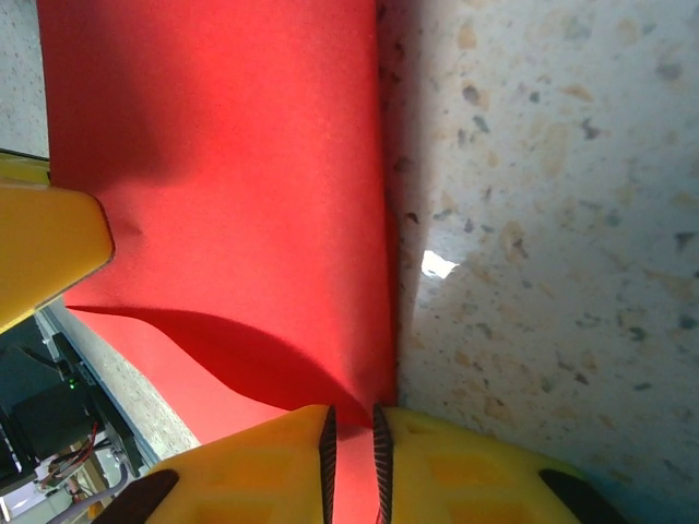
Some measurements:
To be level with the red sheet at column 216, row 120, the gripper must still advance 17 millimeters.
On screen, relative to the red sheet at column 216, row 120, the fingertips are lower.
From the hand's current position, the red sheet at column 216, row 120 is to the left.
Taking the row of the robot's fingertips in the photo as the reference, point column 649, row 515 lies below it.
